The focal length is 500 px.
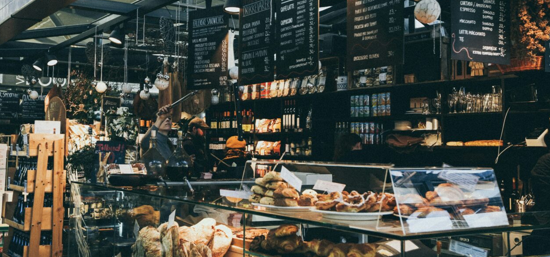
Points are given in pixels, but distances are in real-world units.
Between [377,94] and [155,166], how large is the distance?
12.7 feet

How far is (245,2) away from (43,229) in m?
3.22

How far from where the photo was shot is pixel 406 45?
6506mm

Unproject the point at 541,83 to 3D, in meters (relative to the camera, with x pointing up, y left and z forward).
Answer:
(0.46, -2.73, 5.21)

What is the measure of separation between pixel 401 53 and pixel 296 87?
4276 millimetres

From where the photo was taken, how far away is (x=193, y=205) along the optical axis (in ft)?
9.06

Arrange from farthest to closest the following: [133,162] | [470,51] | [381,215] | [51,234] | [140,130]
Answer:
[140,130], [51,234], [133,162], [470,51], [381,215]

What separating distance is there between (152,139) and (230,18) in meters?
4.03

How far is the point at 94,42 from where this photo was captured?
26.6ft

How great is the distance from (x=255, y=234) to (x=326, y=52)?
197 inches

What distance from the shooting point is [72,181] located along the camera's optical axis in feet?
13.2

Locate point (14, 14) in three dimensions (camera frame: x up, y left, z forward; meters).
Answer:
(0.99, 2.25, 4.30)

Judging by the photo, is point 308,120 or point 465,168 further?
point 308,120

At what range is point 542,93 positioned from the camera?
17.0 ft

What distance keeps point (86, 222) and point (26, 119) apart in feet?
30.3

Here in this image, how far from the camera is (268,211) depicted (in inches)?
86.9

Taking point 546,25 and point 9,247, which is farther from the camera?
point 9,247

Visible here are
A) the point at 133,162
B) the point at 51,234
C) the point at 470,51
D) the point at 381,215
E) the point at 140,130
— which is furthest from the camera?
the point at 140,130

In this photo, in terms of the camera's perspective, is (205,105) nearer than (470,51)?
No

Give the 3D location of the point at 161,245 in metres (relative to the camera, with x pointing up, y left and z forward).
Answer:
(-0.62, 0.60, 2.64)

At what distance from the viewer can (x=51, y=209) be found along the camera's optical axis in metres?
5.41

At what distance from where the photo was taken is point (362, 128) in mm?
6943

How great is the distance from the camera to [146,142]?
4.71 metres
